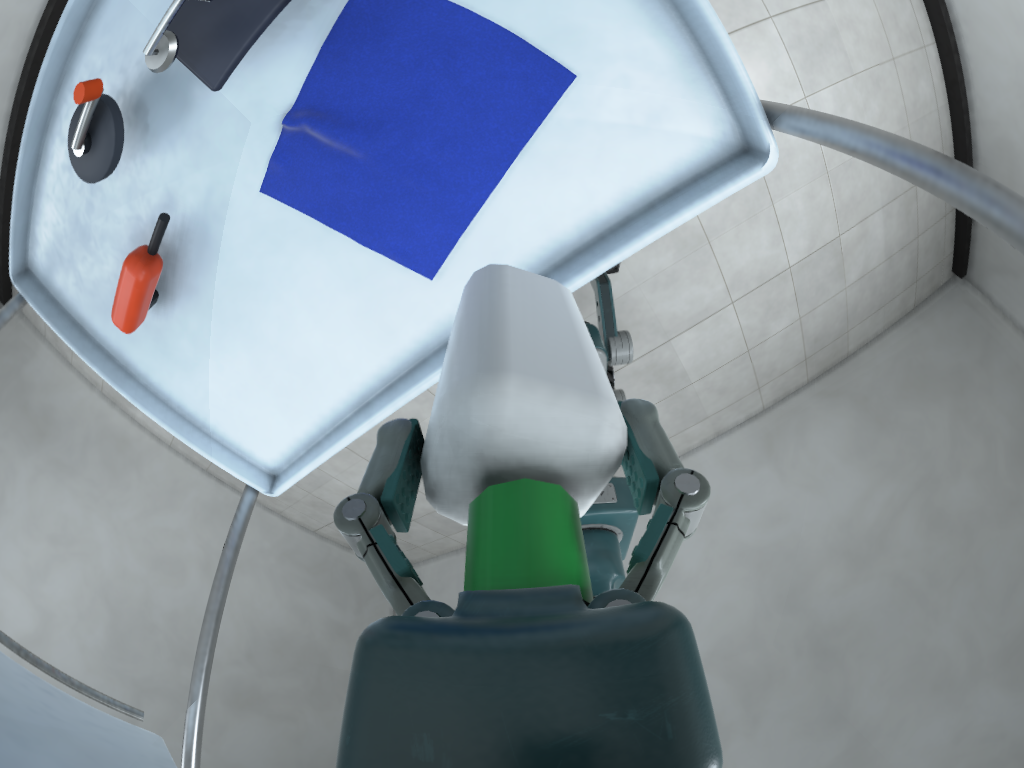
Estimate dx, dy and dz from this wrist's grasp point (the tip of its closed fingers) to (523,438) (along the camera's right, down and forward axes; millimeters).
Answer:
(1, -4, -31)

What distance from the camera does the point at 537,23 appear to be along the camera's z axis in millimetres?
247

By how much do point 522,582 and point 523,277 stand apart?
125 mm

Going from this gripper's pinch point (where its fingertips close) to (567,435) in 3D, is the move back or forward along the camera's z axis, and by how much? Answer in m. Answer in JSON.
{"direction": "back", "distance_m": 0.028}

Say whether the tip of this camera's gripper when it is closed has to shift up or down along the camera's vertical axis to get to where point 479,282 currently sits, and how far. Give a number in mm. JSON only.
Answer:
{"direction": "up", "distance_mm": 57}

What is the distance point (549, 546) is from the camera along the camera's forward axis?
7.2 cm

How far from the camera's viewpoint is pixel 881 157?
0.508 feet

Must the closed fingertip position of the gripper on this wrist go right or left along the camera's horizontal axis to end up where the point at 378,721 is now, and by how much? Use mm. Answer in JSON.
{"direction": "left", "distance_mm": 21}

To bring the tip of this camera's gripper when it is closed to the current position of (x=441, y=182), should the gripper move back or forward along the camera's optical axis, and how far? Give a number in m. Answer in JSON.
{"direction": "forward", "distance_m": 0.236}

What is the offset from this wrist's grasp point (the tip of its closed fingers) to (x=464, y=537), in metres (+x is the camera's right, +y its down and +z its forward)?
(-0.322, 1.020, 2.331)

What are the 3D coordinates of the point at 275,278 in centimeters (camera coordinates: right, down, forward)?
(-29.7, -13.2, 40.9)

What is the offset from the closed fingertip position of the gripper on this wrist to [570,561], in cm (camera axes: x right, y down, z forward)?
(1.0, 1.9, -4.9)

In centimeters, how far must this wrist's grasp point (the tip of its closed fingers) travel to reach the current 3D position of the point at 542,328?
3.5

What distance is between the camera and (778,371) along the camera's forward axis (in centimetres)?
157.2

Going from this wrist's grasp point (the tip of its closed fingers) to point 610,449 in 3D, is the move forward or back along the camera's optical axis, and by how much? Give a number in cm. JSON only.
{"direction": "back", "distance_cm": 2.5}

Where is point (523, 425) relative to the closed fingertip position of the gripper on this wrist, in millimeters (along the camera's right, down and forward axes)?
(1, -7, -31)

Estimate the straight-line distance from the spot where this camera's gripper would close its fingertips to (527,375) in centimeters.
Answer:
3.1

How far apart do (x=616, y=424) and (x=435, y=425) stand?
0.047 metres

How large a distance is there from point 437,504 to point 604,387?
0.189ft

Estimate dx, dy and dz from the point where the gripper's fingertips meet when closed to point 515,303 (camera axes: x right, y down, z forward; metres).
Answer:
(0.000, -0.044, 0.012)
